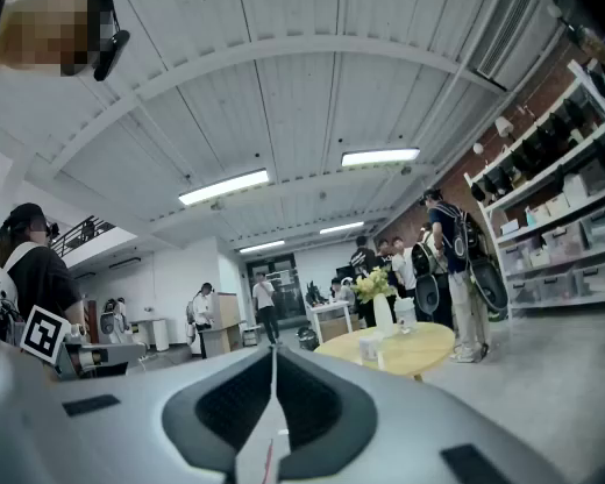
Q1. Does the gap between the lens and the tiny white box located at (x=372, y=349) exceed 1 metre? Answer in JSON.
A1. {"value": false}

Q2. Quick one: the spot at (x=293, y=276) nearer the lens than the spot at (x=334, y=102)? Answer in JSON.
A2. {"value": false}

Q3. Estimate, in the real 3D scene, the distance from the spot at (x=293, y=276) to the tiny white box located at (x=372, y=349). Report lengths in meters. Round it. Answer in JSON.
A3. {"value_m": 4.9}

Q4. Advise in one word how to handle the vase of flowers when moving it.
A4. Gently

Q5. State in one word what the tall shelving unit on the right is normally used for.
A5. Storage

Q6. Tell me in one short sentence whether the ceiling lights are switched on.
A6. Yes, the ceiling lights are on.

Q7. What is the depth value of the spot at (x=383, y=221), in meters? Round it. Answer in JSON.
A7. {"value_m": 5.8}

